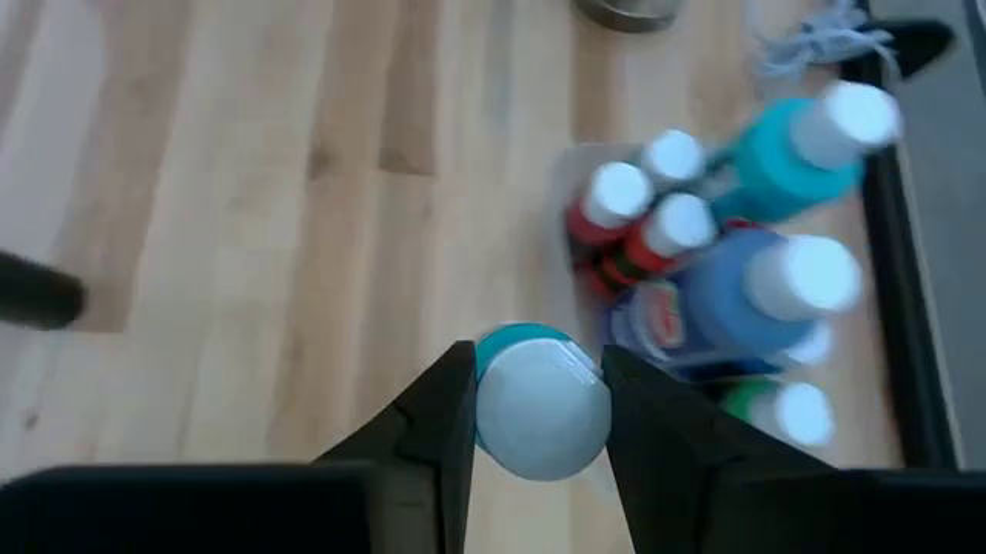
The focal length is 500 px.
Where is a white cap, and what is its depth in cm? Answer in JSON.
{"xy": [848, 125], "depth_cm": 18.6}
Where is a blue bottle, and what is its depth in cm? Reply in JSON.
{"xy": [789, 166], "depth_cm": 20.7}
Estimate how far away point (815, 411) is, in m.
0.222
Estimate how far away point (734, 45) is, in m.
0.398
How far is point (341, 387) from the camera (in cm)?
29.4
